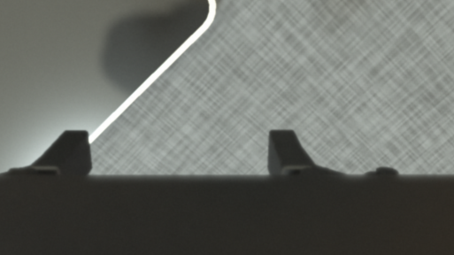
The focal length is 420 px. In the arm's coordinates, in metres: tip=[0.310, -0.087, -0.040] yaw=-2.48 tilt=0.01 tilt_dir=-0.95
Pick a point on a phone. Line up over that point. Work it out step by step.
Phone: pixel (49, 55)
Where the gripper would land: (189, 99)
Error right in the picture ≈ -0.053 m
Error up in the picture ≈ 0.020 m
Picture right, in the arm's axes = (cos(yaw), sin(yaw)) = (cos(-2.48), sin(-2.48)) = (-0.789, -0.614)
Picture up, in the arm's axes = (-sin(yaw), cos(yaw)) = (0.614, -0.789)
Move = error right * picture right + error up * picture up = -0.053 * (-0.789, -0.614) + 0.020 * (0.614, -0.789) = (0.054, 0.017) m
Goal = tip + move = (0.310, -0.087) + (0.054, 0.017) = (0.364, -0.070) m
Distance to move = sqrt(0.054^2 + 0.017^2) = 0.057 m
Lined up already (within 0.02 m)? 0.057 >= 0.02, so no
